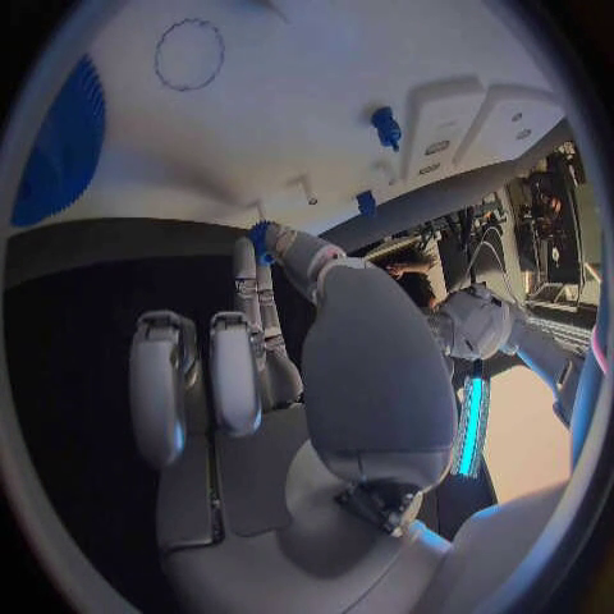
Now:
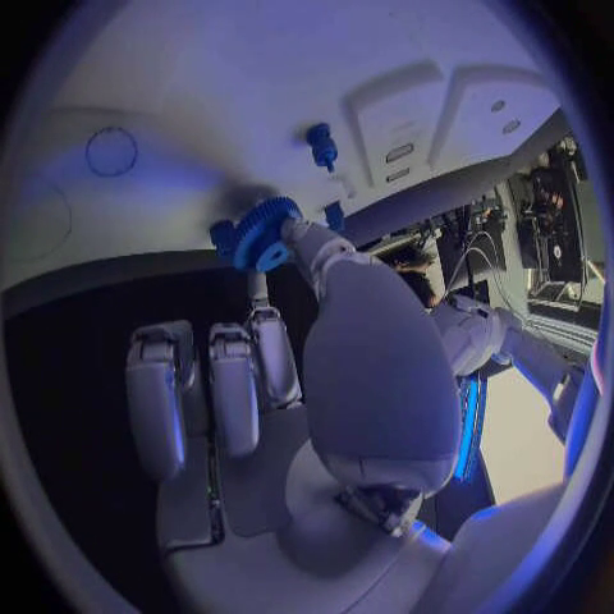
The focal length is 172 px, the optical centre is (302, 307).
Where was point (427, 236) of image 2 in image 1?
[429, 237]
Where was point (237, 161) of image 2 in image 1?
[308, 123]
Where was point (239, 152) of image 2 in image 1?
[314, 114]
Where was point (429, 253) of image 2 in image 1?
[430, 255]
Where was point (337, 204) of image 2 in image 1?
[369, 192]
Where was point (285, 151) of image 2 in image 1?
[351, 126]
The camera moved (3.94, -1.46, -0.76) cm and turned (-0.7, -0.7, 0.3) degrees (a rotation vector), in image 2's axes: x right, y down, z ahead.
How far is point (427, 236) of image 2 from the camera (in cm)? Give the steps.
In image 1: (429, 237)
Lens distortion: too large to triangulate
Estimated depth ≈ 103.3 cm
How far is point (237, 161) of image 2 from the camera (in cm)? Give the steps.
In image 1: (308, 123)
Lens distortion: too large to triangulate
Estimated depth ≈ 7.8 cm
